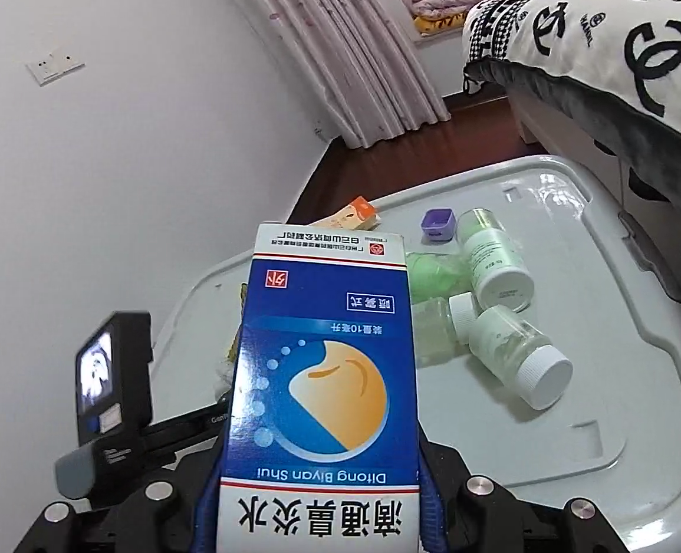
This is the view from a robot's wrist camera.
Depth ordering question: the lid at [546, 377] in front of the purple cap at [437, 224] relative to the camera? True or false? True.
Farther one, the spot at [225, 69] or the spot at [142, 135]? The spot at [225, 69].
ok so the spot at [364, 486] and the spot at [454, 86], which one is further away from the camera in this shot The spot at [454, 86].
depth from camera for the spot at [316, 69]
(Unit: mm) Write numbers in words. One thousand six hundred seventy-six millimetres.
